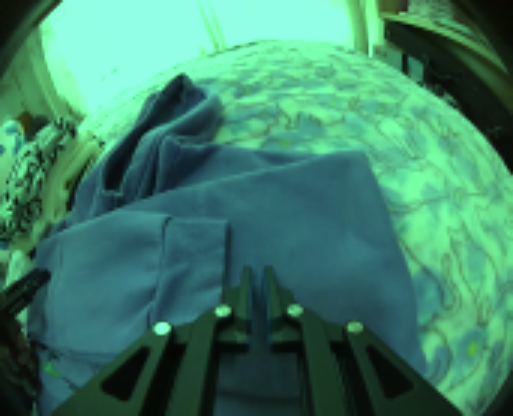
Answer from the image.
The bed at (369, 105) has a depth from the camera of 9 inches.
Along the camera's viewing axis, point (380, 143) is 7 inches out.
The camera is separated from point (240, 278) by 5 inches.
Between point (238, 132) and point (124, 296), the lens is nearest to point (124, 296).
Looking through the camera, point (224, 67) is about 17 inches away.
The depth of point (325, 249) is 5 inches.
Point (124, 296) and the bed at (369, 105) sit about 15 inches from each other.
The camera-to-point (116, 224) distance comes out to 6 inches.
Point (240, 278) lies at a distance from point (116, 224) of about 5 inches.
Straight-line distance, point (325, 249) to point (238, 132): 7 inches.
